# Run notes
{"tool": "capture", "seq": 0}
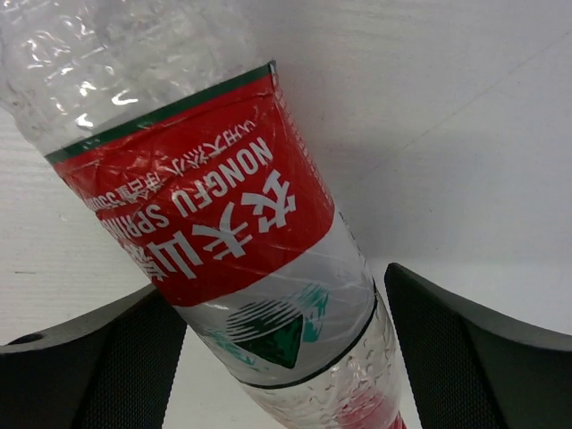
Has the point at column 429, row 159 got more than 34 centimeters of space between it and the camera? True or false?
False
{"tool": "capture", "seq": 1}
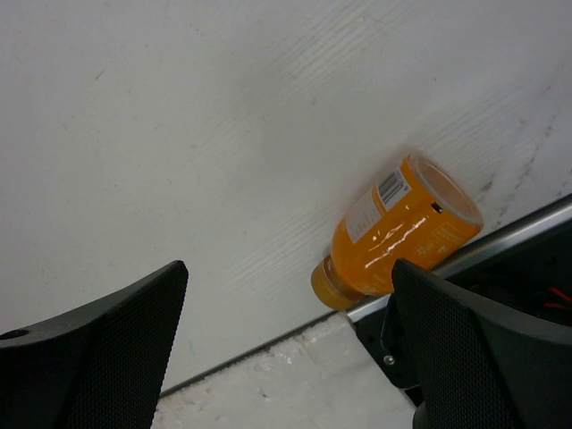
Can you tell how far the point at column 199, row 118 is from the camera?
27.7 centimeters
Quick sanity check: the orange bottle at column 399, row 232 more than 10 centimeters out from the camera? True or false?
True
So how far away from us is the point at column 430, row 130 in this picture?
23.7 centimeters
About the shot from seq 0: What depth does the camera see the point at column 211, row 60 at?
7.1 centimeters
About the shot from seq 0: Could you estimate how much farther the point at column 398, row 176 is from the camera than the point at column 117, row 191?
6.9 centimeters
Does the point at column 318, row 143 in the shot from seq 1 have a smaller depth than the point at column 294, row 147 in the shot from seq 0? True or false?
False
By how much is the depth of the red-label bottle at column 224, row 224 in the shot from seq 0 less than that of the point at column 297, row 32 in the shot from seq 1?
16.1 centimeters
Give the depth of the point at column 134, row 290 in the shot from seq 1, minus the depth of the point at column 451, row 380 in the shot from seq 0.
2.1 centimeters
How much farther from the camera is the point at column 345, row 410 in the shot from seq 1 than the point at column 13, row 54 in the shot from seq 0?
26.5 centimeters
